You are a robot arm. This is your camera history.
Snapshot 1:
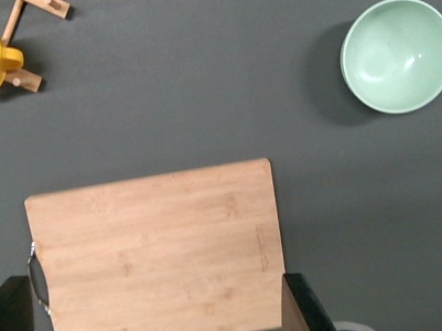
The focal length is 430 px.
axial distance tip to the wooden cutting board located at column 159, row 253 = 40 cm
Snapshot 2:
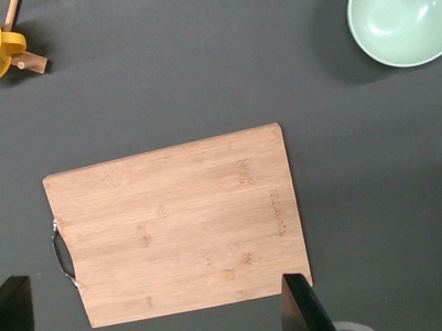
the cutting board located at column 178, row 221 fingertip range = 43 cm
